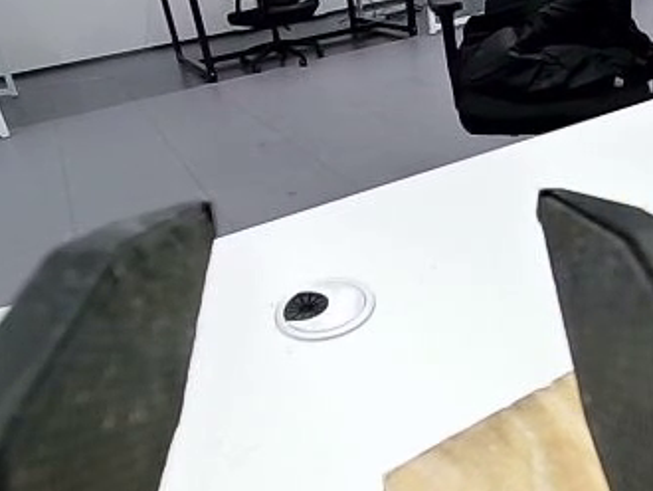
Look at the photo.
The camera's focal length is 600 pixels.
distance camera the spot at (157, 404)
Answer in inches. I'd say 3.1 in.
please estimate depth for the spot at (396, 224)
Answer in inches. Around 18.7 in.
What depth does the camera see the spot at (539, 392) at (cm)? 26.5 cm, roughly.
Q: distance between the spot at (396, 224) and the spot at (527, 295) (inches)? Around 5.1 in.
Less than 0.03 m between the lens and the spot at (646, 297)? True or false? False
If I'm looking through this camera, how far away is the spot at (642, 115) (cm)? I'd estimate 62.7 cm.
